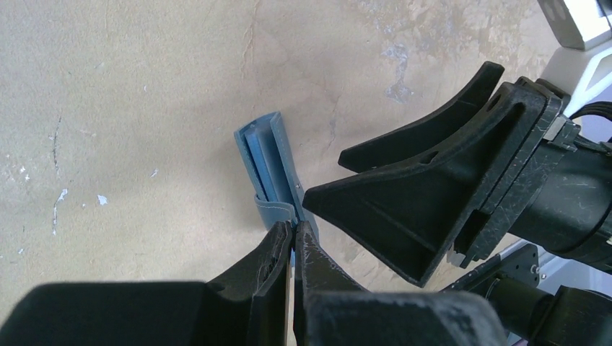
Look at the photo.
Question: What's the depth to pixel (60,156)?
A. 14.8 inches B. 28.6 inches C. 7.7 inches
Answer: C.

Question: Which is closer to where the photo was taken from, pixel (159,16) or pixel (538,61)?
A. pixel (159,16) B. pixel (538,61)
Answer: A.

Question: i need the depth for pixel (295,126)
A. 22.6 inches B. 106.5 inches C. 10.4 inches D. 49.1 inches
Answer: C.

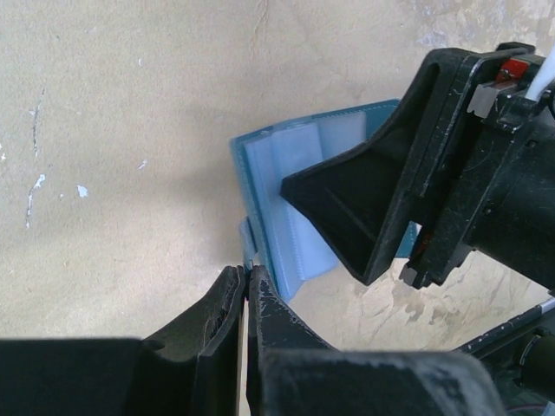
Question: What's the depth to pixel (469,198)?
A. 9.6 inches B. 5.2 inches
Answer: B.

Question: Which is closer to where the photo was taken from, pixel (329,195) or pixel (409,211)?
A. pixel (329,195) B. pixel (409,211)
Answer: B.

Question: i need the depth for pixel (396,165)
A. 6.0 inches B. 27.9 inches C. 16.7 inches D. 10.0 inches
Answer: A.

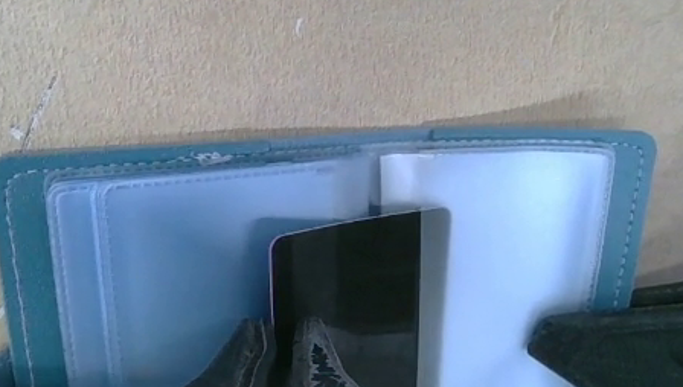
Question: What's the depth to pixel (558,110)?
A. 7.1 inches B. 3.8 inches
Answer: A.

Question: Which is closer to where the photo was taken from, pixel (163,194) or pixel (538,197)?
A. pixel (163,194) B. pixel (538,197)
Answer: A.

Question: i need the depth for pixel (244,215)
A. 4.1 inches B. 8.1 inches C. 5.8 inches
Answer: C.

